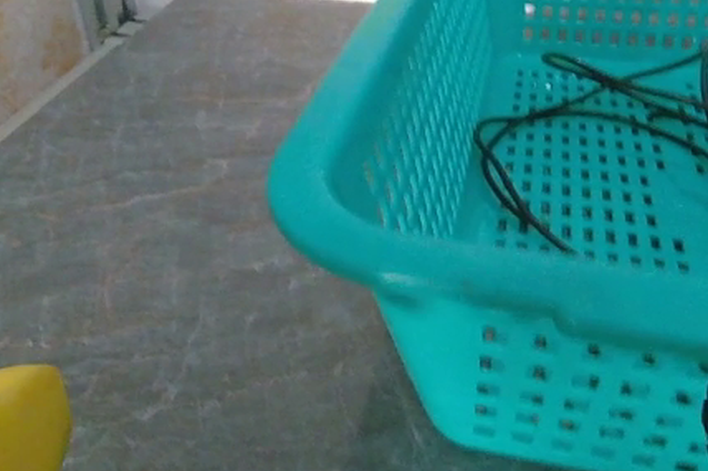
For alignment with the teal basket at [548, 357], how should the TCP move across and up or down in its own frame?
Move 3.6 centimetres to the right and 2.8 centimetres down.
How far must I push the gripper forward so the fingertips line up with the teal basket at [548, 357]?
3.8 centimetres or so.
